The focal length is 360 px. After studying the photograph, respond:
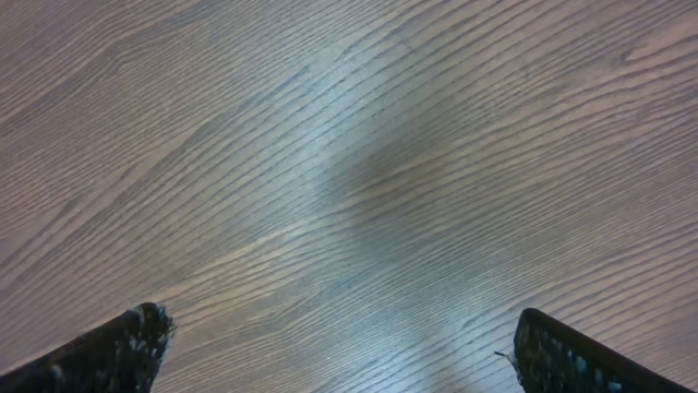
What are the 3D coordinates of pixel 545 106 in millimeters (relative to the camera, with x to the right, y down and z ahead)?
(175, -77, 308)

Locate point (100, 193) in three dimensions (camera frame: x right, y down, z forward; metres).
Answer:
(-0.241, -0.001, 0.345)

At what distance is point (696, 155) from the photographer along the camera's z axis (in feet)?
1.008

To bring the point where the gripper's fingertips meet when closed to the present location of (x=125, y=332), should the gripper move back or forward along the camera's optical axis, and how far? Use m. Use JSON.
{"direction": "back", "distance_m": 0.018}

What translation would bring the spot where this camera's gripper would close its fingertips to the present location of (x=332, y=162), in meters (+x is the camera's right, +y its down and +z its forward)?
(-0.012, -0.065, 0.232)

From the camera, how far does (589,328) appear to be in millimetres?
339

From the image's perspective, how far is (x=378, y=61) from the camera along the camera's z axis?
30.9cm

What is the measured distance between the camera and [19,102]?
0.335 m

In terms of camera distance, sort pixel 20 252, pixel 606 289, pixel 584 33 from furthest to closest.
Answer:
pixel 20 252, pixel 606 289, pixel 584 33

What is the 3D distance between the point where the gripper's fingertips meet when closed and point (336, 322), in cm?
27.4

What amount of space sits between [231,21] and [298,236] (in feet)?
0.666

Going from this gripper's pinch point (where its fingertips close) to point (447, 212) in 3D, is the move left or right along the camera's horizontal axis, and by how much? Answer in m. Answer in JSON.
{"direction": "right", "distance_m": 0.095}

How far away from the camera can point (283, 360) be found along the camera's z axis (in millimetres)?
364

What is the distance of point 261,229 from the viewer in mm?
341

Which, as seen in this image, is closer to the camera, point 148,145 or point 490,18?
point 490,18

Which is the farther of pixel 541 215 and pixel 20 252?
pixel 20 252

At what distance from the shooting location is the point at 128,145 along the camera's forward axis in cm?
33.5

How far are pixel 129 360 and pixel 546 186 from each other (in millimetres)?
337

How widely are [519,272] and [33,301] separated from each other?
1.629 ft

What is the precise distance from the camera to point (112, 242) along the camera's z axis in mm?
352

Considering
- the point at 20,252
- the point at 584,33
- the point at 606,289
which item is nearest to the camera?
the point at 584,33

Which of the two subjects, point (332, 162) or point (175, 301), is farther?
point (175, 301)

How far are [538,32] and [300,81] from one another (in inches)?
8.20

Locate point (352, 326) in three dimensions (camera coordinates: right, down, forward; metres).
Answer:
(0.007, 0.132, 0.353)

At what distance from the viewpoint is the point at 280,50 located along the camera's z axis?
0.313 m

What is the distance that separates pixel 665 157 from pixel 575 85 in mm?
104

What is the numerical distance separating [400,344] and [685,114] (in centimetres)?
32.7
